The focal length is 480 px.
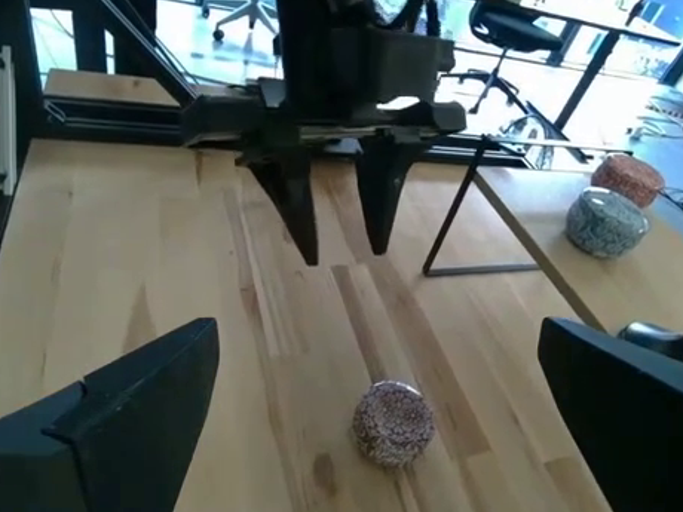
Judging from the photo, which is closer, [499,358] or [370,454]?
[370,454]

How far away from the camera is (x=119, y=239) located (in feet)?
1.60

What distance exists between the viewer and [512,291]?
23.31 inches

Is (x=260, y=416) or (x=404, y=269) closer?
(x=260, y=416)

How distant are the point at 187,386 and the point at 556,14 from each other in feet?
9.49

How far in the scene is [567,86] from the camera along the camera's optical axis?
3.80 m

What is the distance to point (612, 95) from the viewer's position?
13.226 ft

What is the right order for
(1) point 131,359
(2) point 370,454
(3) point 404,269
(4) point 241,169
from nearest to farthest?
(1) point 131,359 → (2) point 370,454 → (3) point 404,269 → (4) point 241,169

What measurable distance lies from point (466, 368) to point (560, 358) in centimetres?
40.3

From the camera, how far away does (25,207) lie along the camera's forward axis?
19.10 inches

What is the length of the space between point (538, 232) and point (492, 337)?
15.3 cm

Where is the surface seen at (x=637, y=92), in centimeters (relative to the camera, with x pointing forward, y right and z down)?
(430.5, 269.7, -148.7)

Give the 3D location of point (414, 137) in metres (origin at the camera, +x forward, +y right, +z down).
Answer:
(0.313, 0.048, -0.078)

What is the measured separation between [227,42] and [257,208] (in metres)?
2.82

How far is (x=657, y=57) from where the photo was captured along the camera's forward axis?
14.785ft

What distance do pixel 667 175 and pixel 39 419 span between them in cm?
381.2

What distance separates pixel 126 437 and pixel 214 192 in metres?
0.54

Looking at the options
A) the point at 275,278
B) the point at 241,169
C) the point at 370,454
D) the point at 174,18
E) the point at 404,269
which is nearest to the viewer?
the point at 370,454

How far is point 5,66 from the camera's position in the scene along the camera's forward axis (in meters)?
0.49

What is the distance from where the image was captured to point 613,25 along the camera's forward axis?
2566 millimetres

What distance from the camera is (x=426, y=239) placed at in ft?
2.04

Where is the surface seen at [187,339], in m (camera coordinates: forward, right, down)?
(0.090, -0.029, 0.016)

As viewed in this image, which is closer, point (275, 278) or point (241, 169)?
point (275, 278)
